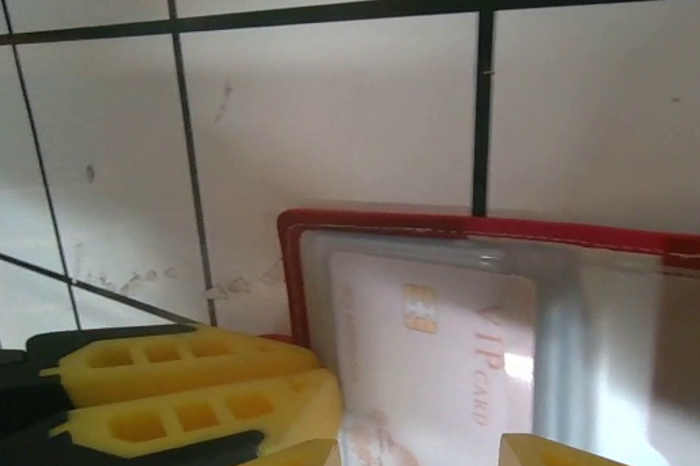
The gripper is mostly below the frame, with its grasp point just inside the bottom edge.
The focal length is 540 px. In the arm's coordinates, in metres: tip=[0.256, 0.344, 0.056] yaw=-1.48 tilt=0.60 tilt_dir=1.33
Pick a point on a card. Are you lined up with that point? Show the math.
Card: pixel (436, 338)
Going straight down, the gripper lands at: (500, 382)
Error right in the picture ≈ -0.016 m
Error up in the picture ≈ 0.008 m
Picture right, in the arm's axes = (cos(yaw), sin(yaw)) = (cos(-1.48), sin(-1.48)) = (0.091, -0.996)
Picture up, in the arm's axes = (-sin(yaw), cos(yaw)) = (0.996, 0.091)
Move = error right × picture right + error up × picture up = -0.016 × (0.091, -0.996) + 0.008 × (0.996, 0.091) = (0.007, 0.017) m
New position = tip + move = (0.256, 0.344) + (0.007, 0.017) = (0.263, 0.361) m
Length of the move = √(0.007² + 0.017²) = 0.018 m
Lined up (within 0.02 m)? 0.018 < 0.02, so yes
